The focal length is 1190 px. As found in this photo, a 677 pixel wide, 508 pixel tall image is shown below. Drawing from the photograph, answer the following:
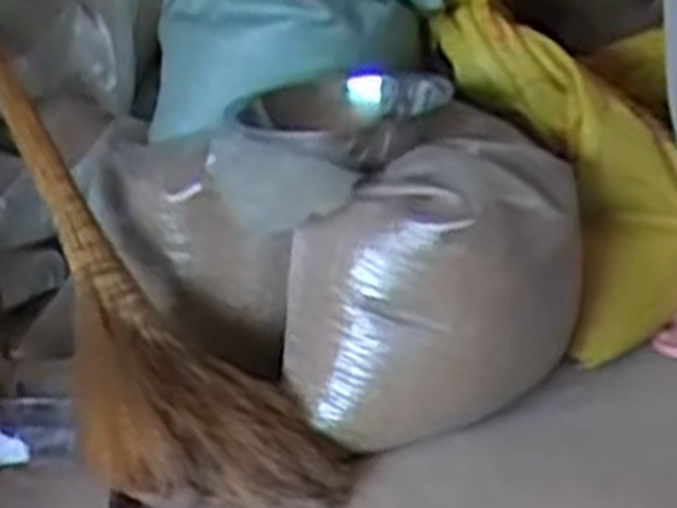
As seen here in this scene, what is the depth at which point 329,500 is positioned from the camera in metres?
1.329

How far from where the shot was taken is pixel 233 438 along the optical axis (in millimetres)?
1329

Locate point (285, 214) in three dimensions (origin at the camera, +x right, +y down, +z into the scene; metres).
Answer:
(-0.060, -0.045, 1.351)

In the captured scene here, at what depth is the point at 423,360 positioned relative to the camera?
137.8 centimetres

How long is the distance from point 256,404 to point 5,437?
0.315 metres

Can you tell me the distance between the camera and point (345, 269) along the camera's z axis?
1349 millimetres

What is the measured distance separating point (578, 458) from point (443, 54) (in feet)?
1.873

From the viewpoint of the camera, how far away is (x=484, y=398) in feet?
4.789

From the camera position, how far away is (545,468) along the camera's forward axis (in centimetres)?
137.4

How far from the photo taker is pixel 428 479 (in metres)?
1.347

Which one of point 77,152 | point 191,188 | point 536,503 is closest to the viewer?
point 536,503

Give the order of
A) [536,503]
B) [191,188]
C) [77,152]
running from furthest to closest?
1. [77,152]
2. [191,188]
3. [536,503]

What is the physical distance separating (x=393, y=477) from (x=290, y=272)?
27.9 cm

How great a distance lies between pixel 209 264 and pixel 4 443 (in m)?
0.345

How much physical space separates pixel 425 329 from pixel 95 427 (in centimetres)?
38.5

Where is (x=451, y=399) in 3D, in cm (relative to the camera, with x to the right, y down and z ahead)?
(13.6, 17.6, 143.4)

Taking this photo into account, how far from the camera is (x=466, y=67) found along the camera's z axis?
1.616 metres

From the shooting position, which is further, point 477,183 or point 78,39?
point 78,39

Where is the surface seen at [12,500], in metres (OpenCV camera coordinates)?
(-0.385, 0.291, 1.382)

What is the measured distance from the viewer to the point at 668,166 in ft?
4.954

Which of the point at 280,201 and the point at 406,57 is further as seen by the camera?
the point at 406,57

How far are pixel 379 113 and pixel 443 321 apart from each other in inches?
10.41

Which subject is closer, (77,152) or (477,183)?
(477,183)
